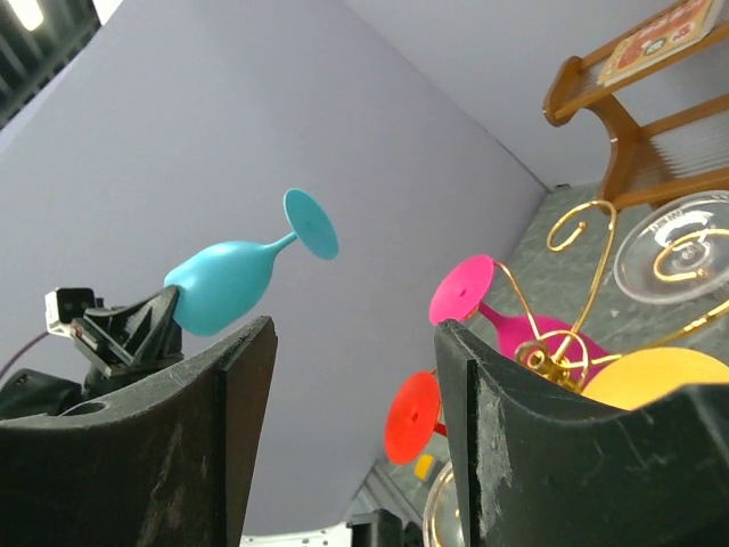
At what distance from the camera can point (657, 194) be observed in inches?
20.51

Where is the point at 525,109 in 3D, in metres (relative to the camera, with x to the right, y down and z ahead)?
(0.292, -0.307, 0.853)

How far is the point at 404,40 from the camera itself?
2.850ft

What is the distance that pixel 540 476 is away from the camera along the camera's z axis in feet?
0.199

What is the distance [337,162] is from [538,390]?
2.714 feet

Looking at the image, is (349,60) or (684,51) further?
(349,60)

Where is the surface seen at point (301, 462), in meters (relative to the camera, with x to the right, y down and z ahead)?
(-0.141, 0.376, 0.875)

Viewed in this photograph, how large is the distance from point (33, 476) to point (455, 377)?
8.8 centimetres

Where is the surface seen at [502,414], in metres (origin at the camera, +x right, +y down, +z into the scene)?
(0.022, 0.024, 0.076)

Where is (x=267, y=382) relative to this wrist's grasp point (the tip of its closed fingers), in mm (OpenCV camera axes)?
(-29, 17, -13)

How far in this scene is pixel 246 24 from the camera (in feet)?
2.634

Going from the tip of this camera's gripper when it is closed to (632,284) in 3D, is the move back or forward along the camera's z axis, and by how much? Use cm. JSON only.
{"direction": "forward", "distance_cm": 9.0}

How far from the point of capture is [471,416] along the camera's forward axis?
0.098 metres

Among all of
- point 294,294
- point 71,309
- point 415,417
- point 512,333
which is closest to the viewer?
point 415,417

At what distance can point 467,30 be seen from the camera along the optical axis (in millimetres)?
755

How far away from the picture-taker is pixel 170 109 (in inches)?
30.30

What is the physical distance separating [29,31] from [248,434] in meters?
3.606

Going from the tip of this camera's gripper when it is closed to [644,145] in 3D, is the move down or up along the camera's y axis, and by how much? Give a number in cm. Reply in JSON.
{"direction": "up", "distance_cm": 18.8}

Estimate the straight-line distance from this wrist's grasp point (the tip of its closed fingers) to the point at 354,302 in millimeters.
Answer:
748

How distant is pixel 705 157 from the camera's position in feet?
1.684

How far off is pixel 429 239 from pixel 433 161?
0.542 feet

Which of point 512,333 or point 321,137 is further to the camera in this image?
point 321,137

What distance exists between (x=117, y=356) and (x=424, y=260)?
629mm

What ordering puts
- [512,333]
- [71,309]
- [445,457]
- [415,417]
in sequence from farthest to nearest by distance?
[445,457] → [71,309] → [512,333] → [415,417]

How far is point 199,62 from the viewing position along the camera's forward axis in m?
0.781

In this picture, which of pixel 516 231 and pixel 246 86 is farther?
pixel 516 231

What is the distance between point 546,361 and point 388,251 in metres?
0.649
